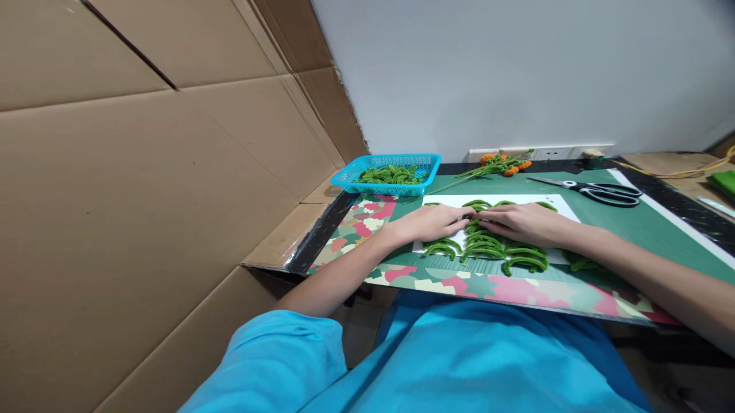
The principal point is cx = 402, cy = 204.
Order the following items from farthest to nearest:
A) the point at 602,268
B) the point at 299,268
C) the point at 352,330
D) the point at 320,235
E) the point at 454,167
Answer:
the point at 352,330 > the point at 454,167 > the point at 320,235 > the point at 299,268 > the point at 602,268

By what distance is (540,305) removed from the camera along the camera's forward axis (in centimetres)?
24.2

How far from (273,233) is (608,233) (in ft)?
1.998

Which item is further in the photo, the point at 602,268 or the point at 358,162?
the point at 358,162

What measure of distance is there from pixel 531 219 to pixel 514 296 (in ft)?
0.479

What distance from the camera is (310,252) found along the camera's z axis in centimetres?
37.8

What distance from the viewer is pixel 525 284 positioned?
266 millimetres

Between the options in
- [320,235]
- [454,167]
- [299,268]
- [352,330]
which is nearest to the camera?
[299,268]

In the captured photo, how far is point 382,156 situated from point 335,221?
0.324 meters

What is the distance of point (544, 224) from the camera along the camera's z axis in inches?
10.67

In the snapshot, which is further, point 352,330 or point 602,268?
point 352,330

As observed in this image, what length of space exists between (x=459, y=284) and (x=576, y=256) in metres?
0.185

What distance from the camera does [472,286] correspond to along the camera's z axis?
0.273 meters

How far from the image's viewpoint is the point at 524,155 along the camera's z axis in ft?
1.661

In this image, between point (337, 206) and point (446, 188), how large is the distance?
0.980ft

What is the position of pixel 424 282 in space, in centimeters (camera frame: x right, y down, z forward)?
(3.5, 16.2, 28.9)

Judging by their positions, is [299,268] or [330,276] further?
[299,268]

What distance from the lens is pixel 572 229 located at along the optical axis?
259 mm

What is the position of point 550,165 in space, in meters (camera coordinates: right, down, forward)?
(0.429, -0.153, 0.530)

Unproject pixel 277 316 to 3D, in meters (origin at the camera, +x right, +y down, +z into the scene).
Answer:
(-0.165, 0.197, 0.244)

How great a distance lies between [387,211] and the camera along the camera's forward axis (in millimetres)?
443

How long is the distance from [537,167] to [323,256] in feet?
2.088

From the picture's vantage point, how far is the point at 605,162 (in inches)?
18.51
